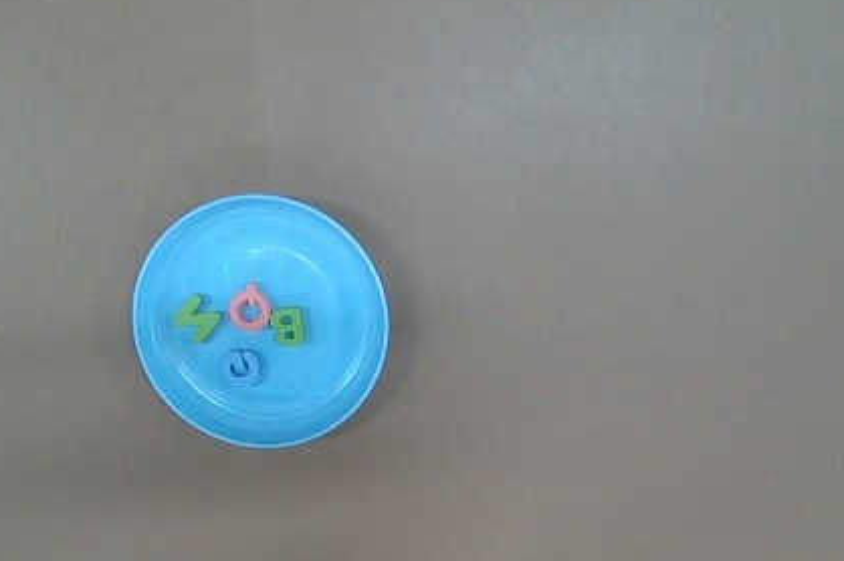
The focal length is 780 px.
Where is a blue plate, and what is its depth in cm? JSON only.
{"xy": [261, 313], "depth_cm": 61.6}
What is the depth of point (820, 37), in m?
0.566
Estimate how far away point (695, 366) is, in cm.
62.6
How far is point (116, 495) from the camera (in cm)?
66.5
